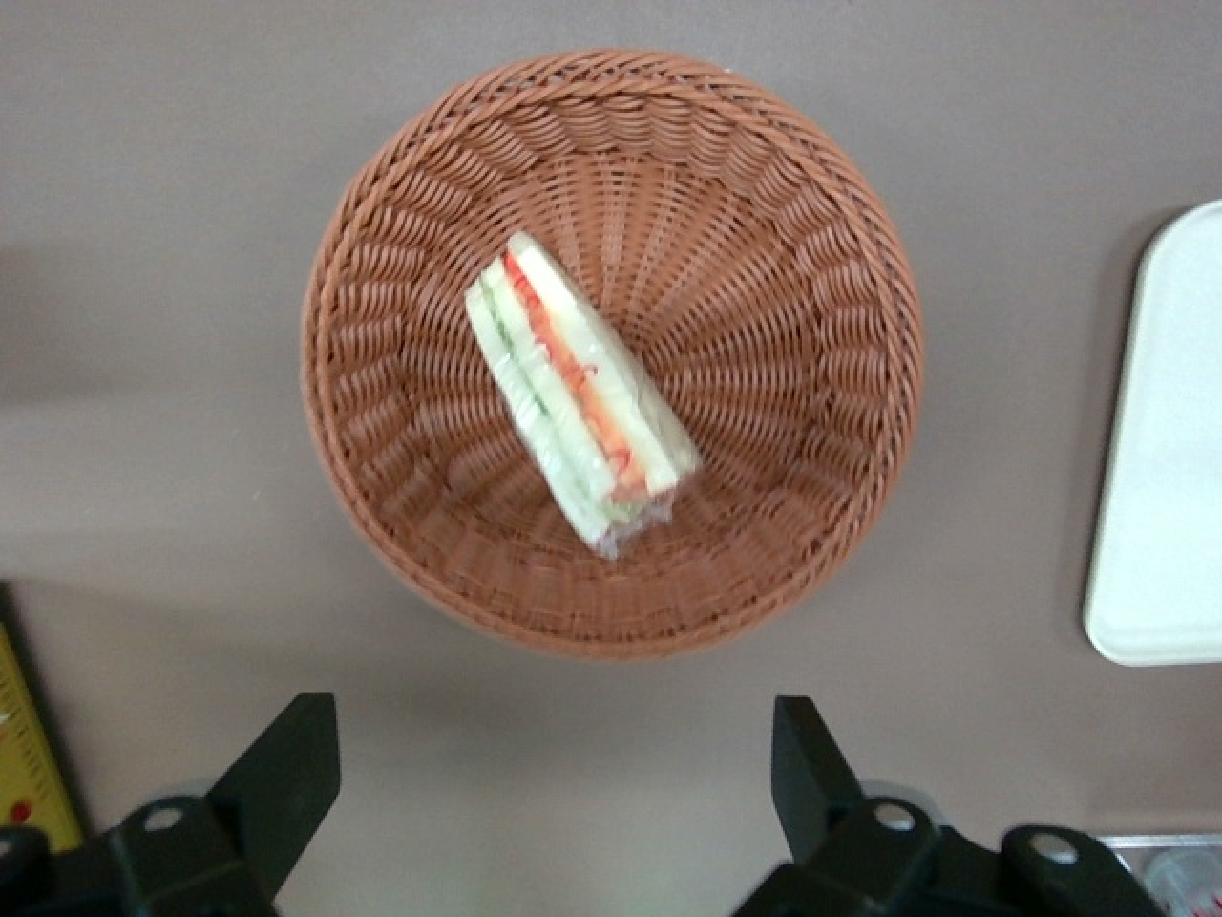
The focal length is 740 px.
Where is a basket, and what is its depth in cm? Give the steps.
Pixel: (802, 251)
Edges: (400, 132), (824, 578)
Size in the image = √((824 - 400)² + (578 - 132)²) = 615 px
Physical size ≈ 28.8 cm
Distance from the camera = focal length × physical size / size in the image = 740 × 28.8 / 615 = 34.7 cm
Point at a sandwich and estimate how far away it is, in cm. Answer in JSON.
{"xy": [577, 413], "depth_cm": 30.5}
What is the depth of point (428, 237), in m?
0.363
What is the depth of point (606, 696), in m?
0.476
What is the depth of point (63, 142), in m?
0.369
